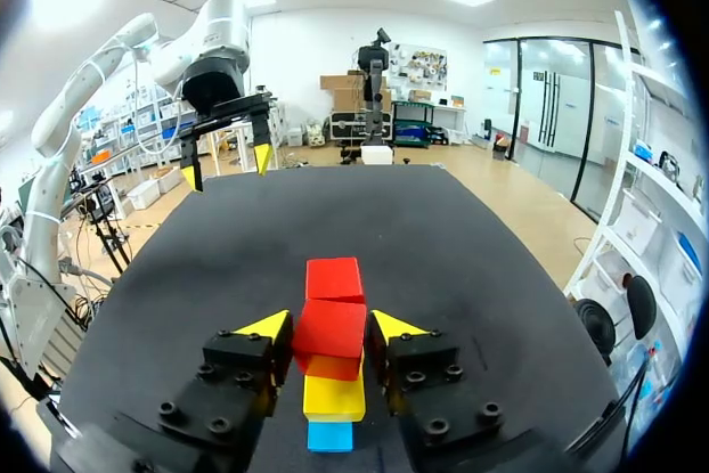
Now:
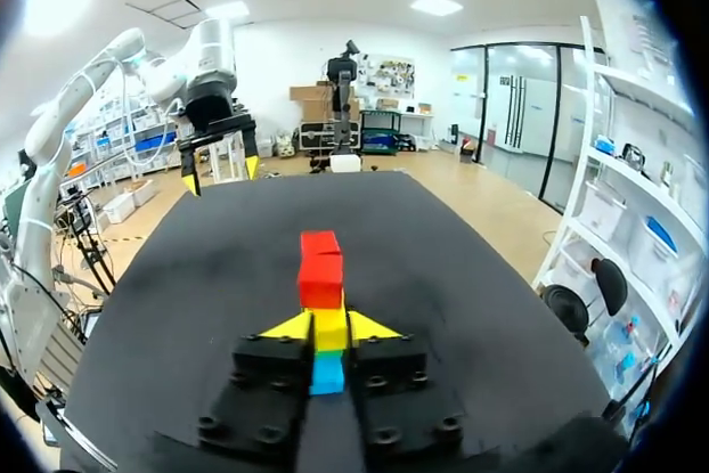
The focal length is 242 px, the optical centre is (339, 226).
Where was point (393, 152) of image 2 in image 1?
[426, 145]
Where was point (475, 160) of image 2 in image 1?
[508, 157]
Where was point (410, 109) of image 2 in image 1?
[443, 102]
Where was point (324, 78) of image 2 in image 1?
[355, 66]
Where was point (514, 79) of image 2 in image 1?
[548, 75]
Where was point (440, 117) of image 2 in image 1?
[473, 111]
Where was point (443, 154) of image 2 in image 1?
[476, 149]
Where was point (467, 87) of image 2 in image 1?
[501, 81]
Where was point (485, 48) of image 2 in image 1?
[517, 41]
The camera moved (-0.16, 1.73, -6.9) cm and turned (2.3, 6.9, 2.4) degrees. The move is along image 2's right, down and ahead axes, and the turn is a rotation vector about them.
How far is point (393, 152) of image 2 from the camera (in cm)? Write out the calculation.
Same point in image 1: (426, 145)
Lens distortion: too large to triangulate
Estimated depth: about 398.5 cm
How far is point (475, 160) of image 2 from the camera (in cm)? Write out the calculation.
Same point in image 1: (508, 157)
Lens distortion: too large to triangulate
Estimated depth: about 383.3 cm
